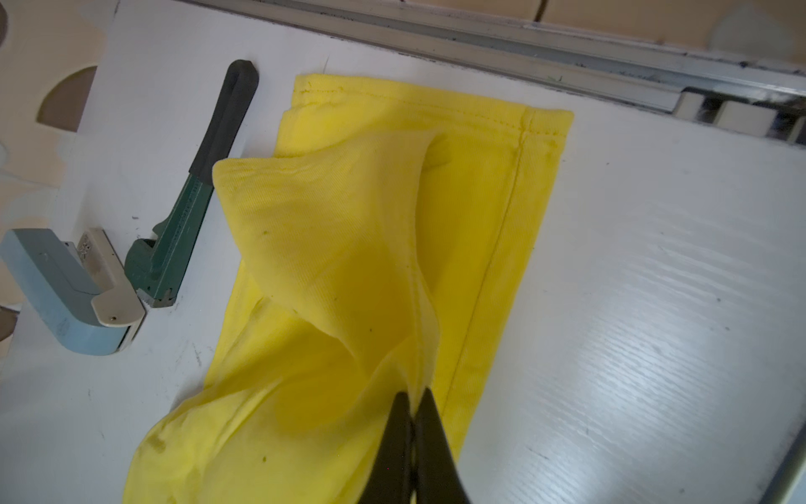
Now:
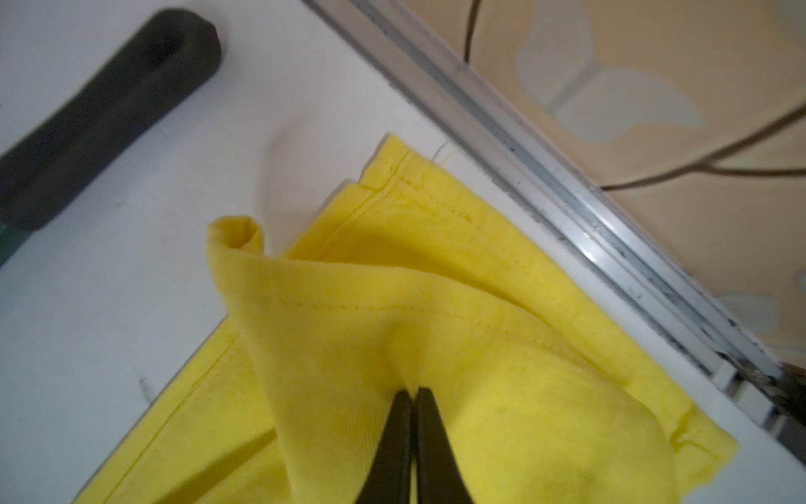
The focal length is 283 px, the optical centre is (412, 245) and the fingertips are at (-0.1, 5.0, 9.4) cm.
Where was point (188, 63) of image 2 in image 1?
[243, 82]
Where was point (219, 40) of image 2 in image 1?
[254, 67]
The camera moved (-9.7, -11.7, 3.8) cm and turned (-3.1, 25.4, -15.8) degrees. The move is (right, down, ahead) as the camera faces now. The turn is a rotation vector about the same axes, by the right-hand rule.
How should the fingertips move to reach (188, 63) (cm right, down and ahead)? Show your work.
In image 1: (243, 82)
Lens distortion: small
Without the rotation = (243, 82) rotated by (3.1, -25.4, 15.8) degrees = (75, -110)
Disparity in y = -110 - 63 = -173 px
Pixels from centre = -110 - 245 = -355 px
Depth = (focal length · move down - pixels from centre · move ahead) / disparity = (283 · (-11.7) - (-355) · 3.8) / (-173) = (-3311.1 - (-1349)) / (-173) = -1962.1 / (-173) = 11.3 cm
Right of the camera ≈ -9.0 cm
Down from the camera ≈ -6.8 cm
From the fingertips = (right, down, depth) - fingertips = (-9.0, -6.8, 11.3) - (-0.1, 5.0, 9.4) = (-8.9, -11.8, 1.9) cm
Between the fingers? no
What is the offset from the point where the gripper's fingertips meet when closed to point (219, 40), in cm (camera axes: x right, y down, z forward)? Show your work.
In image 1: (254, 67)
Lens distortion: small
Without the rotation = (254, 67) rotated by (3.1, -25.4, 15.8) degrees = (104, -118)
Disparity in y = -118 - 40 = -158 px
Pixels from centre = -118 - 245 = -363 px
Depth = (focal length · move down - pixels from centre · move ahead) / disparity = (283 · (-11.7) - (-363) · 3.8) / (-158) = (-3311.1 - (-1379.4)) / (-158) = -1931.7 / (-158) = 12.2 cm
Right of the camera ≈ -8.4 cm
Down from the camera ≈ -8.3 cm
From the fingertips = (right, down, depth) - fingertips = (-8.4, -8.3, 12.2) - (-0.1, 5.0, 9.4) = (-8.3, -13.3, 2.8) cm
Between the fingers? no
